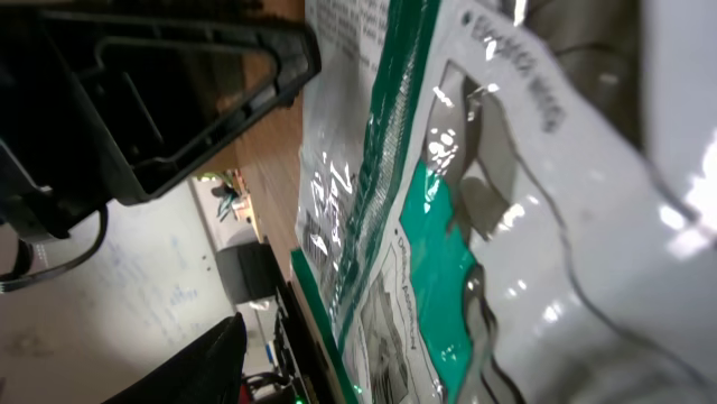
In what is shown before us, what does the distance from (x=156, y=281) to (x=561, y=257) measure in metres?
2.850

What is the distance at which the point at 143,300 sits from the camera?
8.241ft

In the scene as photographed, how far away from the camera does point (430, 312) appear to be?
0.113 metres

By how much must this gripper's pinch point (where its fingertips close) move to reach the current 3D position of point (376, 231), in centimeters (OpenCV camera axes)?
(0.8, -2.3, 4.2)

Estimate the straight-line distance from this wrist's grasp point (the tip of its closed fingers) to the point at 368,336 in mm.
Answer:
99

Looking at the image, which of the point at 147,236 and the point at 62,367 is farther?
the point at 62,367

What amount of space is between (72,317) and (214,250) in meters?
0.990

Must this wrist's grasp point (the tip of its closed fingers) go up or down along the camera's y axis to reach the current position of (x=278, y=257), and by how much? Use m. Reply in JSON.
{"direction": "down", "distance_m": 0.045}

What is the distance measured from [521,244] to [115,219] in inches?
103.09

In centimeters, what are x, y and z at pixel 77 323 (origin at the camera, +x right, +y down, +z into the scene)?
(-185.7, 82.2, 240.9)

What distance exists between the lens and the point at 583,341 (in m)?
0.063

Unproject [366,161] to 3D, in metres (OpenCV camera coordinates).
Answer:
(0.004, -0.014, 0.126)

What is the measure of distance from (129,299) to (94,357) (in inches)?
21.61

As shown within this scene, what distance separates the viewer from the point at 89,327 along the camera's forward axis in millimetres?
2447

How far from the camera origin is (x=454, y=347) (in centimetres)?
10.5

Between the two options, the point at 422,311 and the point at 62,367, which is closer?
the point at 422,311

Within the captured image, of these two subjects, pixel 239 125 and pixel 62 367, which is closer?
pixel 239 125

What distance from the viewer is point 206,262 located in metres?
2.571

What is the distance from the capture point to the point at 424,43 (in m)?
0.080

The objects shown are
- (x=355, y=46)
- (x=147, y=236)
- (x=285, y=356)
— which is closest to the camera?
(x=355, y=46)

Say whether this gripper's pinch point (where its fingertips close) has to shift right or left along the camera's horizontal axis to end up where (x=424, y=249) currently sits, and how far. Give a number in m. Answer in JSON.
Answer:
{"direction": "right", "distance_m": 0.020}

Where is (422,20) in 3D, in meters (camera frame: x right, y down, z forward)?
(0.015, -0.039, 0.078)

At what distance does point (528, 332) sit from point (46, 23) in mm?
150

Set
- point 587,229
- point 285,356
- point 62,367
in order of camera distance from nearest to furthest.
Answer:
1. point 587,229
2. point 285,356
3. point 62,367

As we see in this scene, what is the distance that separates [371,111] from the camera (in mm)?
113

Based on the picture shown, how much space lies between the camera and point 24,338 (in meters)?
2.320

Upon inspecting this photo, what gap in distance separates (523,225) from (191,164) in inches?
4.40
